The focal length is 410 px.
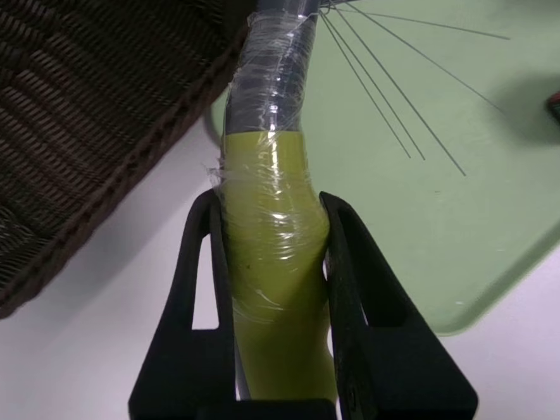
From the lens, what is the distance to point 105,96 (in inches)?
13.24

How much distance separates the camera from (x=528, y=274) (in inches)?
12.91

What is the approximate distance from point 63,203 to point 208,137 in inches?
5.43

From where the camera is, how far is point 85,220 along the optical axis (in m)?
0.240

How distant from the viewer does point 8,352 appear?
1.115 feet

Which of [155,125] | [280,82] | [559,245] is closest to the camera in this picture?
[280,82]

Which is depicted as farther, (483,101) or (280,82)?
(483,101)

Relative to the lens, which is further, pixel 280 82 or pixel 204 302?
pixel 204 302

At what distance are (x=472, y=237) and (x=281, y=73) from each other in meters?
0.272

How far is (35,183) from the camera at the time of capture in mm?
335

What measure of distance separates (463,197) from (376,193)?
2.60 inches

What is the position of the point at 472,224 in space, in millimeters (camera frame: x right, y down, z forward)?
(148, 12, 329)

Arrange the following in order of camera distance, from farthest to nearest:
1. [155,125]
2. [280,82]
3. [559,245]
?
[559,245] > [155,125] > [280,82]

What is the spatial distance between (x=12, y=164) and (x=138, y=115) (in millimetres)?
121

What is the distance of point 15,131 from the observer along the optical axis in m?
0.336

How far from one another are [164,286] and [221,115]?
0.151 m

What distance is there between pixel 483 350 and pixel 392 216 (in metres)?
0.125

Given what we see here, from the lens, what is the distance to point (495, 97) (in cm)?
33.1

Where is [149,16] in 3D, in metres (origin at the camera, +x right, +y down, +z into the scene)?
(-0.111, -0.164, 0.338)

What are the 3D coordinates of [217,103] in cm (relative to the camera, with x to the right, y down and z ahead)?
(-5.2, -8.7, 33.2)

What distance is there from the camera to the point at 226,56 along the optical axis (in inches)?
9.46

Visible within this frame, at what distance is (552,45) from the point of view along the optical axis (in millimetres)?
330

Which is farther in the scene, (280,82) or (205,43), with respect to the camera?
(205,43)
